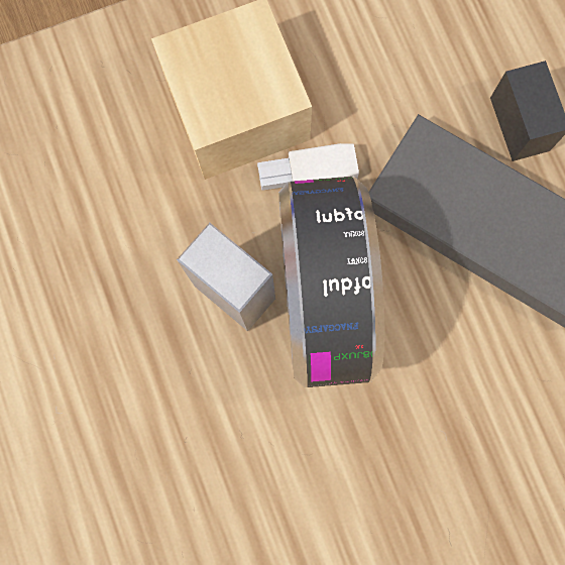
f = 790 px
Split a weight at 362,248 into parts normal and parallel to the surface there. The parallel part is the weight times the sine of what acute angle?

Approx. 6°.

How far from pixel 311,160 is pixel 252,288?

Approx. 3 inches.

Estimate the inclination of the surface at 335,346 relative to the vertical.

Approx. 46°.

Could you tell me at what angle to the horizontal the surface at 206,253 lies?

Approx. 0°.

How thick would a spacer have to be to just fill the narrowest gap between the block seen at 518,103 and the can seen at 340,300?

Approx. 3 inches.

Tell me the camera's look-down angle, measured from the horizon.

Approx. 79°.

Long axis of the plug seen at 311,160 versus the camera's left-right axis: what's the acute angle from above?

Approx. 9°.

